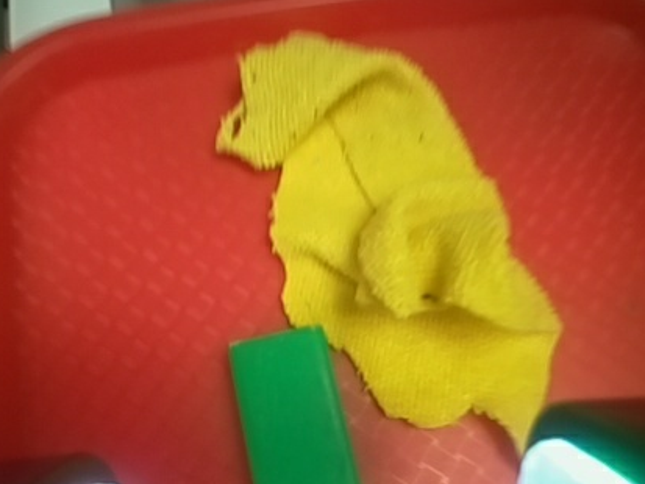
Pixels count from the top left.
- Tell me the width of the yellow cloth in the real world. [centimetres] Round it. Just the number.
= 7
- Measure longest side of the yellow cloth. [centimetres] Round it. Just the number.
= 14
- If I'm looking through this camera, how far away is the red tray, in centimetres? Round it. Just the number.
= 17
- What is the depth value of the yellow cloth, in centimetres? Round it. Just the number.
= 14
